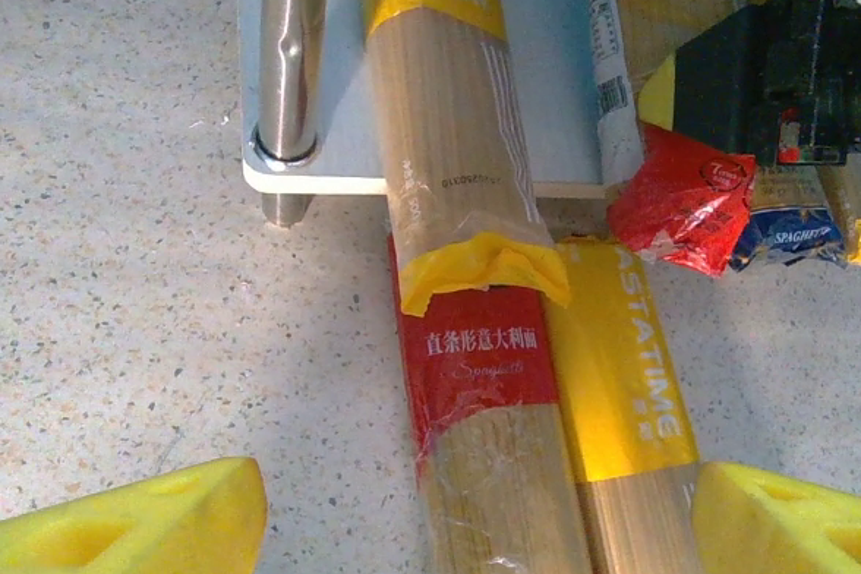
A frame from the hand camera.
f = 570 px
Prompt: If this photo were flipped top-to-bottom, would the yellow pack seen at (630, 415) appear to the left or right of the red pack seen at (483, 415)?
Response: right

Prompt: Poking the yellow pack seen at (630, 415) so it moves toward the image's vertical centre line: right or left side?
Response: right

